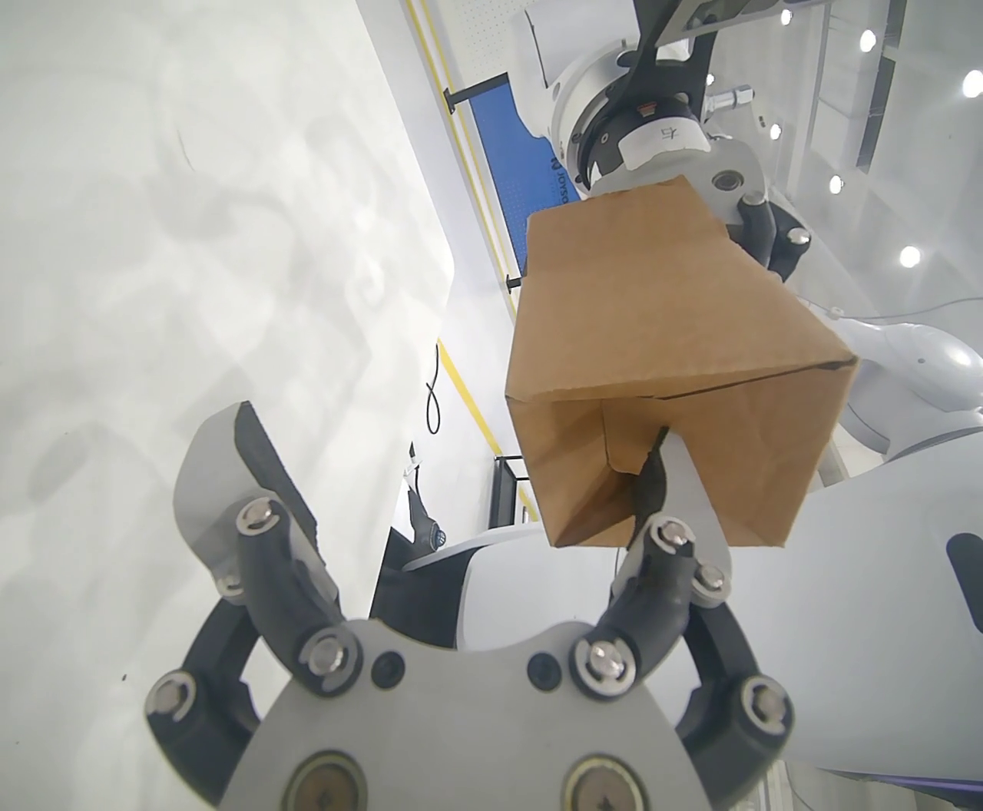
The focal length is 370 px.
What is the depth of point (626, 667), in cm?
5.4
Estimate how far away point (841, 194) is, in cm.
351.4
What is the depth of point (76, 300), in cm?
14.2
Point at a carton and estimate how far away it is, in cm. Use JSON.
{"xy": [660, 322], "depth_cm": 10.3}
